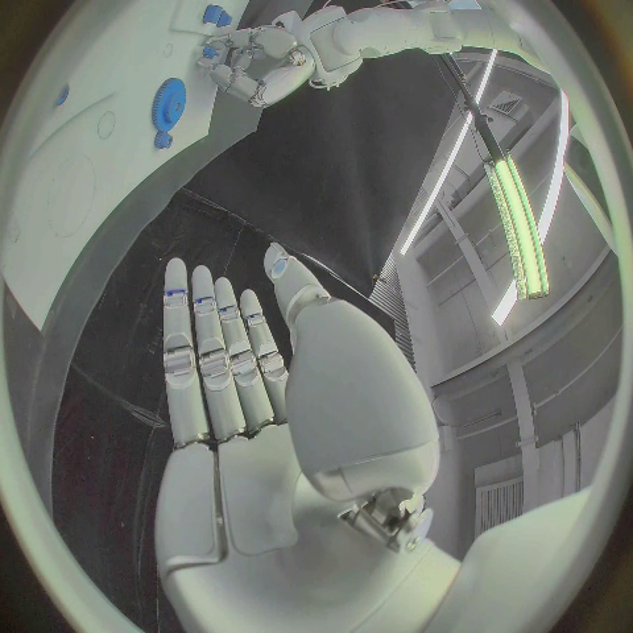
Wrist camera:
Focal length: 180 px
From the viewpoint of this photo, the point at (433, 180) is 229.6cm away.
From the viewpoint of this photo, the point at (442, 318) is 212.8cm away.
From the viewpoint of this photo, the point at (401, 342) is 143.6cm away.
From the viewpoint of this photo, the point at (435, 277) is 233.8cm away.
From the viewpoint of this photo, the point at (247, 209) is 83.6cm away.
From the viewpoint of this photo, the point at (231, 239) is 82.7cm away.
